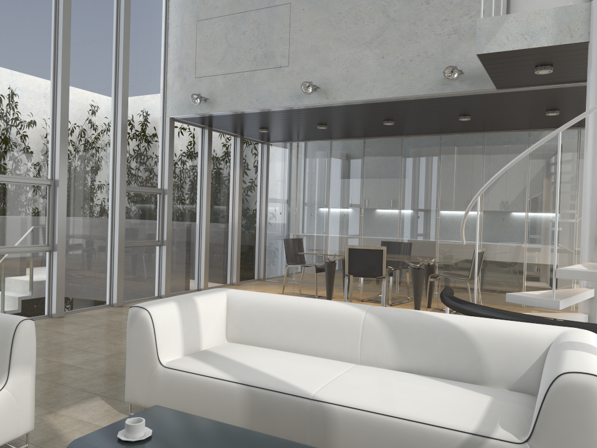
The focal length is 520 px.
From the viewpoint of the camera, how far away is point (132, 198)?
7208 mm

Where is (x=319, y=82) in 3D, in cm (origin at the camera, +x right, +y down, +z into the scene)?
(27, -177, 648)

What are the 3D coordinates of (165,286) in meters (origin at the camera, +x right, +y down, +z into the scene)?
(-1.98, 0.93, 7.68)

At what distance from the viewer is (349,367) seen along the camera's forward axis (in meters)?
3.10

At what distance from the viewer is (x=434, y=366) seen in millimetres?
2993

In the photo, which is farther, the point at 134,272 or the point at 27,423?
the point at 134,272

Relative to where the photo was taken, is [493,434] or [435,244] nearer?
[493,434]

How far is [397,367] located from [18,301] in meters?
4.58

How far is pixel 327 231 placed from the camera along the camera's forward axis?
31.1 feet

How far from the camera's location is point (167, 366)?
3.08m

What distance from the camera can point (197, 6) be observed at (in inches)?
291

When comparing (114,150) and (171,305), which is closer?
(171,305)

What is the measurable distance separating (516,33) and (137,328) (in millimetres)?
3700

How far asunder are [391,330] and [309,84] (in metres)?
3.96

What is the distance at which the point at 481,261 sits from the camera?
7.04 metres

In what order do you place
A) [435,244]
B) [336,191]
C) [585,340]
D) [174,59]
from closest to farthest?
[585,340], [174,59], [435,244], [336,191]

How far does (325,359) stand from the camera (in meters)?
3.25

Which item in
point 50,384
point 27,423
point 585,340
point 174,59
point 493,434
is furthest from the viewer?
point 174,59

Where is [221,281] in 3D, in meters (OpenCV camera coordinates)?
(-1.36, 1.01, 9.09)

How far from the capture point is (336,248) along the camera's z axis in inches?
370

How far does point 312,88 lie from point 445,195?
3315 mm

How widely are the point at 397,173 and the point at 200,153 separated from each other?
10.9ft

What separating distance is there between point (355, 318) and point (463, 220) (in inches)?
56.8
